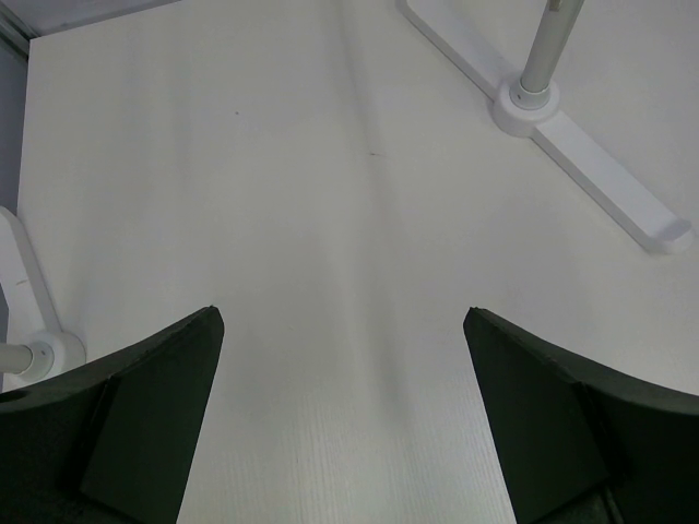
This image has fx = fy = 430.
closer to camera (the point at (554, 362) vs the point at (414, 49))	The point at (554, 362).
farther one between the point at (590, 442) and the point at (345, 443)	The point at (345, 443).
the point at (282, 248) distance to camera	41 centimetres.
camera-to-point at (651, 260) distance	36 centimetres.
the point at (282, 248) to the point at (554, 362) dist	34 centimetres.
estimated depth of the point at (477, 170)	41 centimetres.
